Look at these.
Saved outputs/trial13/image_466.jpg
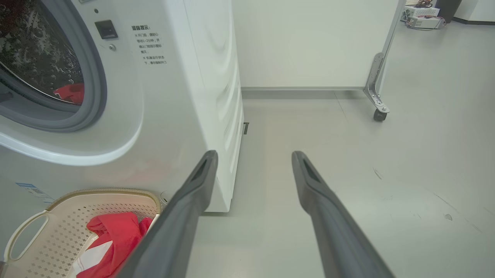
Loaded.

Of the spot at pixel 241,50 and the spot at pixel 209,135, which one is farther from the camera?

The spot at pixel 241,50 sits farther back.

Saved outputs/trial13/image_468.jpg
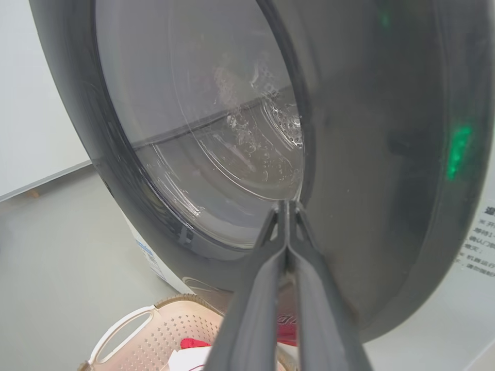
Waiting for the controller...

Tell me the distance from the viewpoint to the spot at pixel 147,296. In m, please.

Approximately 0.59 meters.

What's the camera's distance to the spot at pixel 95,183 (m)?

About 1.00 meters from the camera.

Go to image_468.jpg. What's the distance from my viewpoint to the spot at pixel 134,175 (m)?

That's 0.36 meters.

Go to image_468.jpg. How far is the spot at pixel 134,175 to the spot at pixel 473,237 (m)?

I get 0.37 meters.

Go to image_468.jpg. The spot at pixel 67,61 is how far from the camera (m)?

Approximately 0.30 meters.

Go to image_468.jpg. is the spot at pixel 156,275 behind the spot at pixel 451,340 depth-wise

Yes

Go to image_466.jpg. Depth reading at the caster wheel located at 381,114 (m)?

Depth: 0.73 meters.

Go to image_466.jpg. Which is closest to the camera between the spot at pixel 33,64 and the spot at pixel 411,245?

The spot at pixel 33,64 is in front.

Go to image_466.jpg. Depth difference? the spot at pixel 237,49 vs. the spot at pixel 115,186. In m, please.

My estimate is 0.35 meters.

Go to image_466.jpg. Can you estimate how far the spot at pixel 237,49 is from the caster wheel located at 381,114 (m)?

Somewhere around 0.63 meters.

